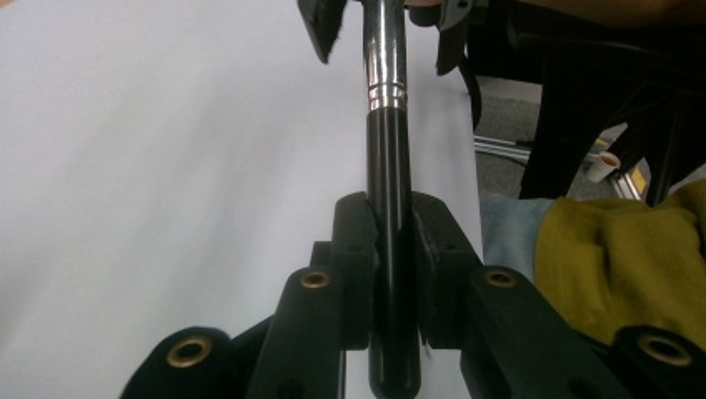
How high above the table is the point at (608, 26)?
Approximately 70 mm
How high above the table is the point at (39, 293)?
Approximately 0 mm
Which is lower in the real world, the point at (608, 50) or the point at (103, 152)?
The point at (103, 152)
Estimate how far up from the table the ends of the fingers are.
Approximately 112 mm
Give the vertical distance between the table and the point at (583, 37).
Approximately 63 mm
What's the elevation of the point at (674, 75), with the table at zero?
Approximately 56 mm
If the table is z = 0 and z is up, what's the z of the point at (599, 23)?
Approximately 69 mm
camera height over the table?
Approximately 202 mm
